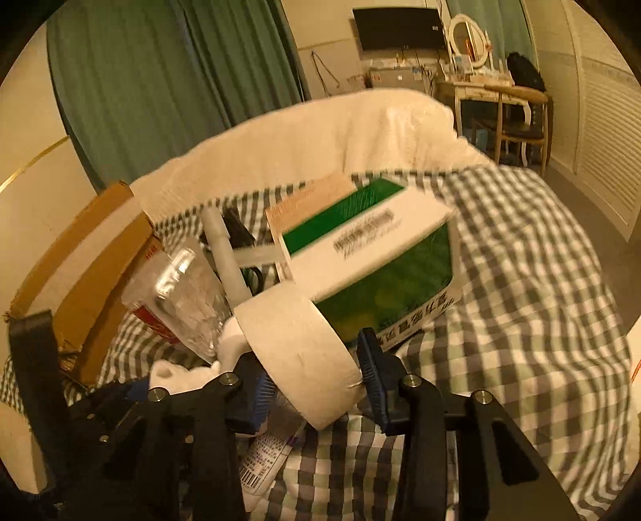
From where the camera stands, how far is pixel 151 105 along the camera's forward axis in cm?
111.7

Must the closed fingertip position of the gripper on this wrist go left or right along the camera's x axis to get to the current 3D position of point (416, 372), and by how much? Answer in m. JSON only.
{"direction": "right", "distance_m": 0.055}

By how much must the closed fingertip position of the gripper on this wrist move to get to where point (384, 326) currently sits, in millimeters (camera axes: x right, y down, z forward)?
(35, -4, 5)

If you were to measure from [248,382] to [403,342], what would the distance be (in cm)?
11.2

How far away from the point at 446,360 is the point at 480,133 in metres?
2.134

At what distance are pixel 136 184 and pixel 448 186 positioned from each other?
2.903 feet

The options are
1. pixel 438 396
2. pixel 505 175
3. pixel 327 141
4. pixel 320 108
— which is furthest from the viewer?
pixel 320 108

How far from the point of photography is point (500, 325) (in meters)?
0.122

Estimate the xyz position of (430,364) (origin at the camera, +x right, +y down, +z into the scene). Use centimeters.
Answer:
(6.3, 5.5, 12.4)

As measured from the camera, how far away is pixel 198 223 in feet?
1.176

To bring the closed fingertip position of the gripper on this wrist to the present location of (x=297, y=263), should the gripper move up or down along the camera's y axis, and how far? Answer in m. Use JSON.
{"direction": "up", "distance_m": 0.040}

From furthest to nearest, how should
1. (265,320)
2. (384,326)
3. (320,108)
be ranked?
(320,108) → (384,326) → (265,320)

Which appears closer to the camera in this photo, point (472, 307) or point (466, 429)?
point (466, 429)

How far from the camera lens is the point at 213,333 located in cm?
17.9

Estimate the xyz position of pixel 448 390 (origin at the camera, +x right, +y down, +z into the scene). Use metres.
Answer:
(0.068, 0.064, 0.106)

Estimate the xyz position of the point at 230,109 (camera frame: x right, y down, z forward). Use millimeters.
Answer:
(-867, -1552, 1922)

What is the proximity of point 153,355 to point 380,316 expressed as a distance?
22.3cm

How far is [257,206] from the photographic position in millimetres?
332

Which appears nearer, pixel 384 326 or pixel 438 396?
pixel 438 396

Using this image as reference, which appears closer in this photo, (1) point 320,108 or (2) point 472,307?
(2) point 472,307

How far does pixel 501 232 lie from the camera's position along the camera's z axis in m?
0.173

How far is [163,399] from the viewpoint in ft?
0.205

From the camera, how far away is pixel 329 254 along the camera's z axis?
0.410 feet

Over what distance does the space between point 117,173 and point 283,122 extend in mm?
1193

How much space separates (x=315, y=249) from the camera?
0.134 meters

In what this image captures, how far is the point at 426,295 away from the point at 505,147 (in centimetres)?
246.1

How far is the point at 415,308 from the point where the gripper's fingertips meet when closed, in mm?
56
